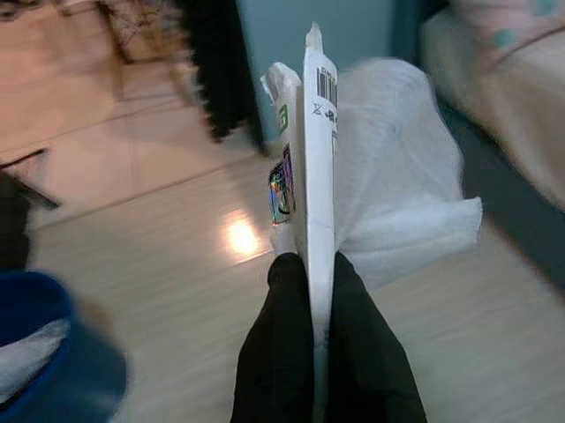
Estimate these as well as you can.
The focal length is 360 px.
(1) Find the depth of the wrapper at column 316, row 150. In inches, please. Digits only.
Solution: 3.6
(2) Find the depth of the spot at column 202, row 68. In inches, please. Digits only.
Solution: 39.7
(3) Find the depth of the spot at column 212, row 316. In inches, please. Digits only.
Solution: 33.6
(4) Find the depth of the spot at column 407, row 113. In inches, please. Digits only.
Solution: 5.7
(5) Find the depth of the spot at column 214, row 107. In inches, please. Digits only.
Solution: 44.5
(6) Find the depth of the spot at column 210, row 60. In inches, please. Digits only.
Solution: 39.5
